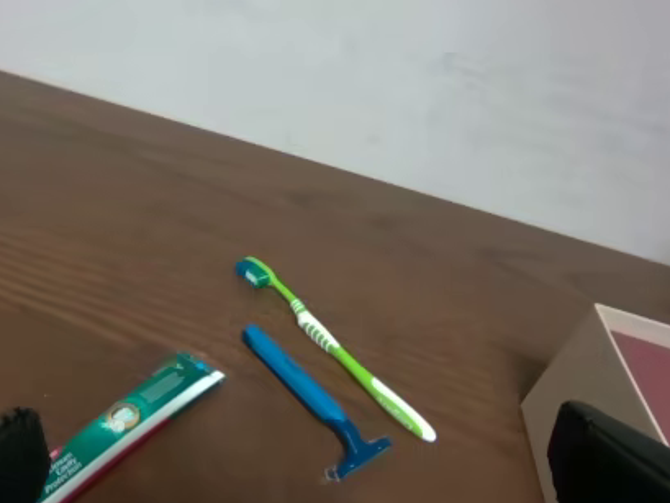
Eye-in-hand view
[INFO] sensor-to-point (323, 315) distance: 39 cm.
[INFO] camera range to point (63, 172): 45 cm.
[INFO] closer one (point (33, 63), point (636, 351)): Point (636, 351).
[INFO] point (505, 128) ↔ point (613, 269) distance: 20 cm.
